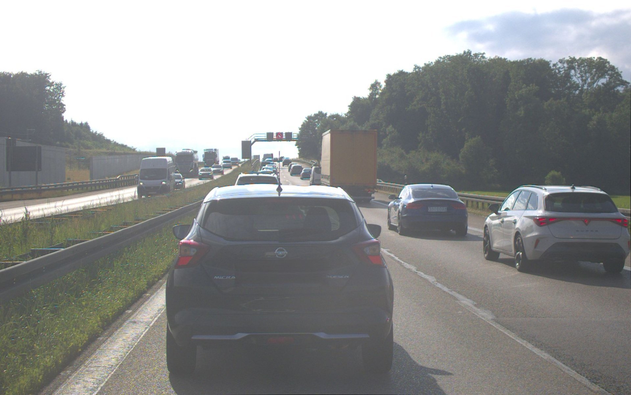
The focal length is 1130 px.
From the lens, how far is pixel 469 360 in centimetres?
954

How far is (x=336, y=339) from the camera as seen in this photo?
8.07 m

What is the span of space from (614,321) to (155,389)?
6.18m

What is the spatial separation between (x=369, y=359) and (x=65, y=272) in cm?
394

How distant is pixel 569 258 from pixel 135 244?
6861 mm

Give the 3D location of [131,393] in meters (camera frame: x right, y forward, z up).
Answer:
(-1.29, 7.99, -1.41)

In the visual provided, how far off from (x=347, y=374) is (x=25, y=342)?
8.38 feet

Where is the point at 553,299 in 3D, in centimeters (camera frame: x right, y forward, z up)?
(312, 1461, -136)

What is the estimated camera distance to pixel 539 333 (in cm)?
1126

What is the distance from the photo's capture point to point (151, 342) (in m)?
10.6

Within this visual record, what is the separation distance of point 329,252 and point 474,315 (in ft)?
16.0

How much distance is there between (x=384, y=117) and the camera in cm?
6087

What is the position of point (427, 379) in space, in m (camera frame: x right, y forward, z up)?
(0.88, 8.68, -1.42)

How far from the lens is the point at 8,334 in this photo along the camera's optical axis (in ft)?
28.1

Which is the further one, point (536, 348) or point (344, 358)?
point (536, 348)

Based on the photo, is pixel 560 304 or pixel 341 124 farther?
pixel 341 124

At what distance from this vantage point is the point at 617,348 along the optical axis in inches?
403

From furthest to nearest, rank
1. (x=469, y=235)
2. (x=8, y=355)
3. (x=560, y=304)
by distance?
(x=469, y=235)
(x=560, y=304)
(x=8, y=355)

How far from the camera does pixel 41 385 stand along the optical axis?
7953mm

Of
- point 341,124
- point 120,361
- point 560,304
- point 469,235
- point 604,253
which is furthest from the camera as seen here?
point 341,124

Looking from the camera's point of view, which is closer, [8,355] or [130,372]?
[8,355]

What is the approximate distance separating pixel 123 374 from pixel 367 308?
207 cm

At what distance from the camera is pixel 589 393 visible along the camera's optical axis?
8.02 meters
